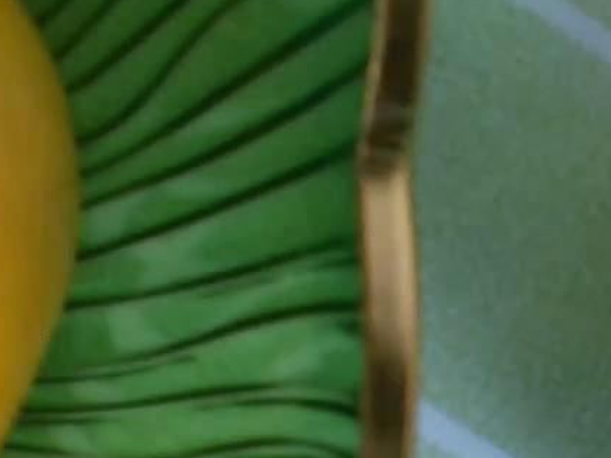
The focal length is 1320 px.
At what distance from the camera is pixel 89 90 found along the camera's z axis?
0.122m

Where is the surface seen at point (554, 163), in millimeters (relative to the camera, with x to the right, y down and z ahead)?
(25, -7, 132)

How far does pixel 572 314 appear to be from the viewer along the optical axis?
13.2 cm

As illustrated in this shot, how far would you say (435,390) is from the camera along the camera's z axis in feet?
0.439

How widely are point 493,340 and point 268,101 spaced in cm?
3.6

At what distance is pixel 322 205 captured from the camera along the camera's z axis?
0.370 ft

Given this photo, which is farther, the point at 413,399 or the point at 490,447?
the point at 490,447

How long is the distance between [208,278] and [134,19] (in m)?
0.024

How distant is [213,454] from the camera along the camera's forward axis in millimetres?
116

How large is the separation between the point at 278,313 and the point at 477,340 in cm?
2.8

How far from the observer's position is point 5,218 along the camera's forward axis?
0.361 feet

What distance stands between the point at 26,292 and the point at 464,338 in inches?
1.72

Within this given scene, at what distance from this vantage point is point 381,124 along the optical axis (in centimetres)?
10.6

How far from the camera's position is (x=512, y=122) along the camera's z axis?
132 mm

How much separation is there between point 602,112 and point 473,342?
0.089ft

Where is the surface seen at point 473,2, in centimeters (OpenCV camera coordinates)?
(1.7, -2.3, 13.3)

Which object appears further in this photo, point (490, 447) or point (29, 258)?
point (490, 447)

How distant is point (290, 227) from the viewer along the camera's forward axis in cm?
11.4

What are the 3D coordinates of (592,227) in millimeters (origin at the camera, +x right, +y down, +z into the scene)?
(29, 0, 132)
